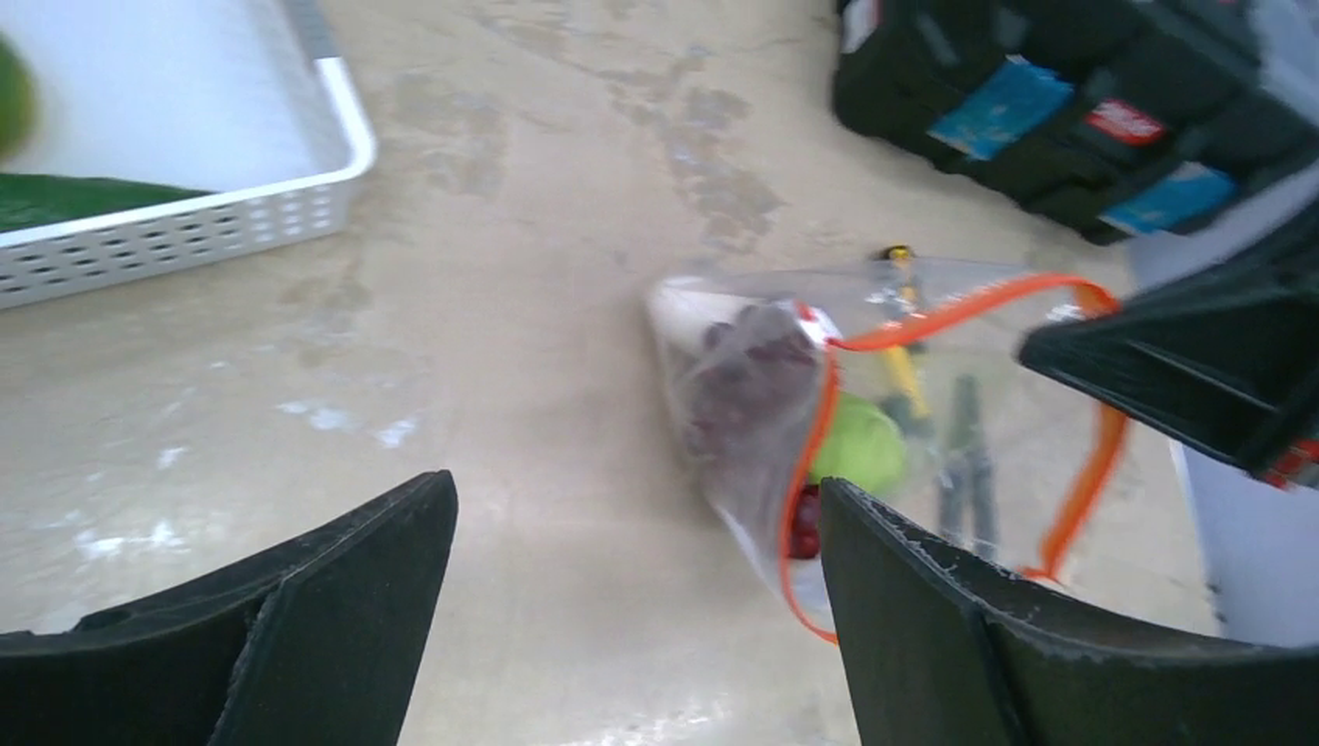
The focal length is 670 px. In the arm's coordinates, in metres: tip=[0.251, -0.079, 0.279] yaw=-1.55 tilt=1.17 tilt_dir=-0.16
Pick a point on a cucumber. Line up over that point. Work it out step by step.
Cucumber: pixel (42, 201)
Spot straight below the gripper: (461, 539)
Gap right in the picture ~ -0.201 m
Gap up in the picture ~ 0.136 m
Picture right, in the arm's axes = (cos(yaw), sin(yaw)) = (cos(-1.55), sin(-1.55)) = (0.021, -1.000)
Picture up, in the arm's axes = (-sin(yaw), cos(yaw)) = (1.000, 0.021)
Move = gap right * picture right + gap up * picture up = -0.201 * (0.021, -1.000) + 0.136 * (1.000, 0.021) = (0.132, 0.204) m
Target = tip + move = (0.251, -0.079) + (0.132, 0.204) = (0.383, 0.125) m
Distance to move = sqrt(0.132**2 + 0.204**2) = 0.243 m
Lined up before moving (within 0.02 m)? 0.243 >= 0.02, so no
